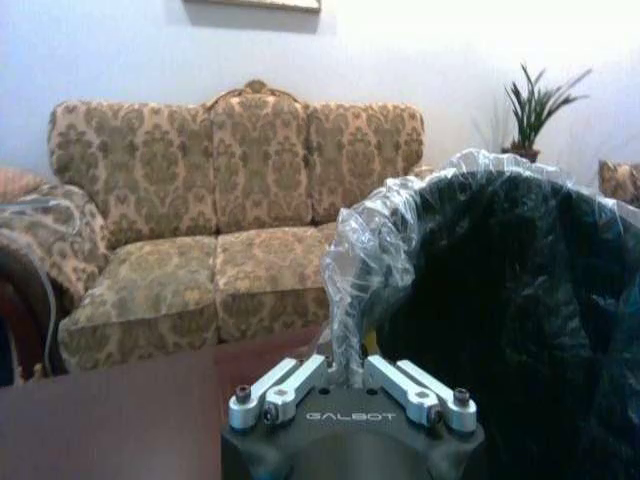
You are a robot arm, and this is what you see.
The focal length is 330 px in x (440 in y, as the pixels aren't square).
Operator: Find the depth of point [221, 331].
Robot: 1292 millimetres
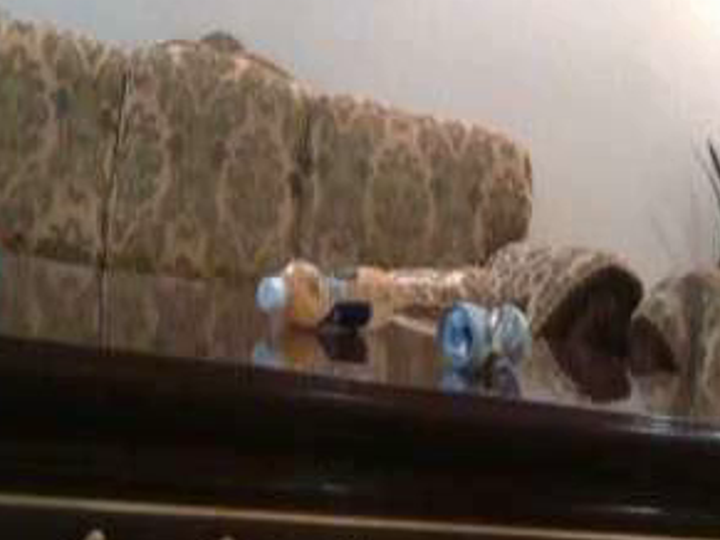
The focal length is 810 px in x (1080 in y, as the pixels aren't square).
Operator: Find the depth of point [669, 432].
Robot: 809 millimetres
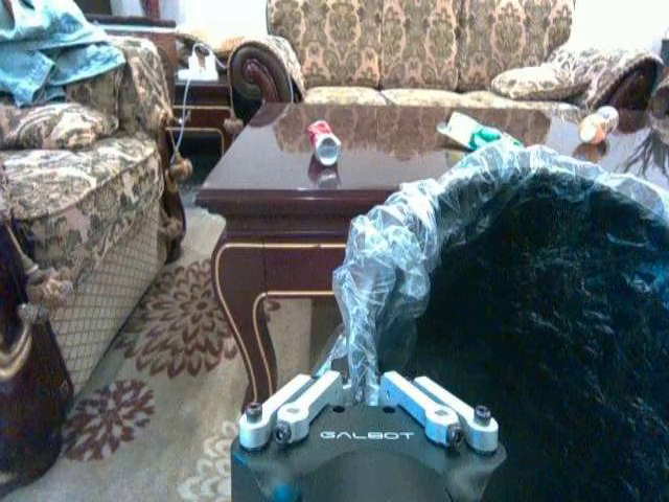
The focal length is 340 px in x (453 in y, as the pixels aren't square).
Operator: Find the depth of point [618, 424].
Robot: 225 millimetres
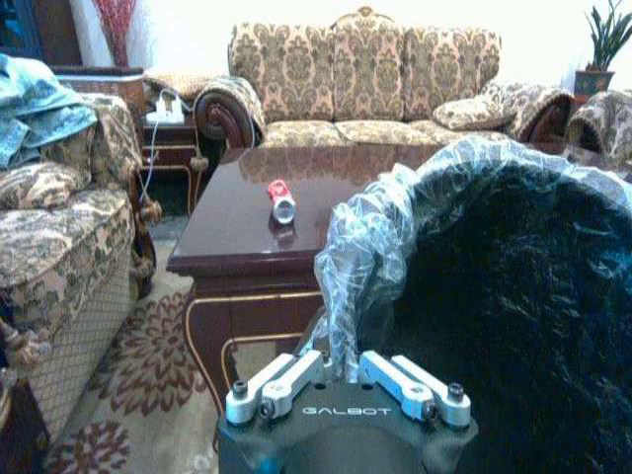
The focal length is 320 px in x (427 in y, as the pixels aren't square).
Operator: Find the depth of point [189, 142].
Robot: 1917 millimetres
